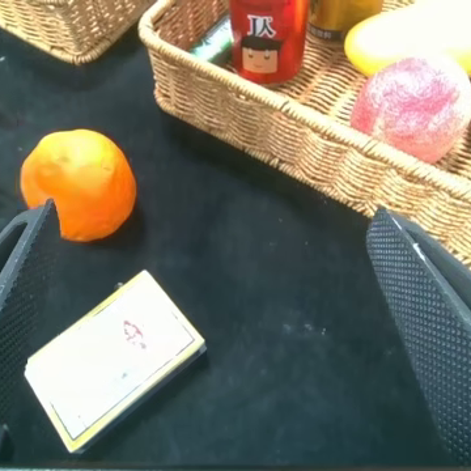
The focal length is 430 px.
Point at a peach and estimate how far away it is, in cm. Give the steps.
Position in the image: (412, 109)
Endpoints: (370, 78), (467, 124)
Size in the image = √((467 − 370)² + (124 − 78)²) = 107 px
Real size ≈ 6.4 cm
Distance = focal length × real size / size in the image = 430 × 6.4 / 107 = 25.7 cm
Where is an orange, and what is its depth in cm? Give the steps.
Position in the image: (75, 168)
Endpoints: (38, 145), (123, 221)
Size in the image = √((123 − 38)² + (221 − 145)²) = 114 px
Real size ≈ 7.2 cm
Distance = focal length × real size / size in the image = 430 × 7.2 / 114 = 27.2 cm
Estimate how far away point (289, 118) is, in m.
0.267
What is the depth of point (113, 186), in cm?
26.7
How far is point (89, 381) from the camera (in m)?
0.250
